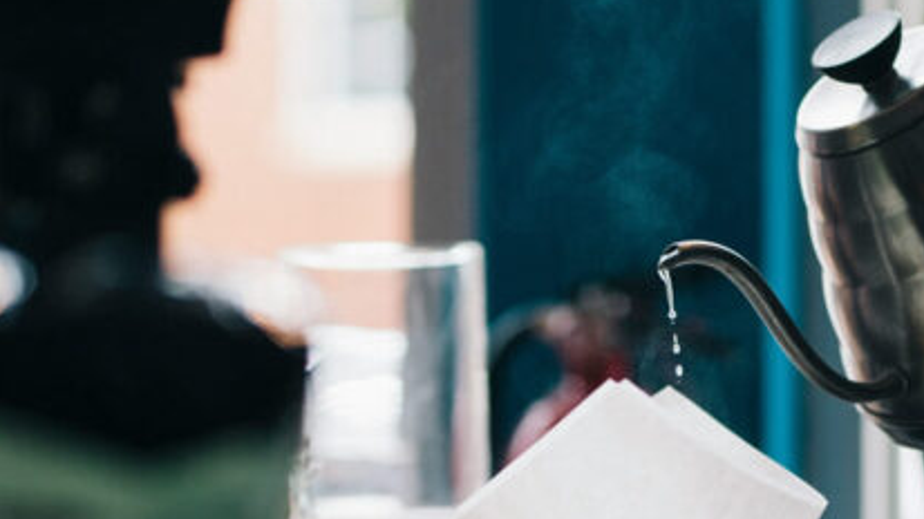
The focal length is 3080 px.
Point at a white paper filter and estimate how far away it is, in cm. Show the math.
Pixel: (638, 497)
Edges: (459, 511), (817, 493)
Span in pixels = √((817 - 459)² + (511 - 493)²) = 358 px
Actual span ≈ 13.8 cm
Distance = focal length × actual span / span in pixels = 3080 × 13.8 / 358 = 118.7 cm
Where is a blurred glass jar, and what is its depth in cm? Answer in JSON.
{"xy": [390, 397], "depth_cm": 153.7}
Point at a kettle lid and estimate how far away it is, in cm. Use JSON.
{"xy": [880, 81], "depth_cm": 130.9}
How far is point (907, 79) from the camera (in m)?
1.31
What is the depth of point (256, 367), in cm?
93.5
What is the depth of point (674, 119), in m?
1.95
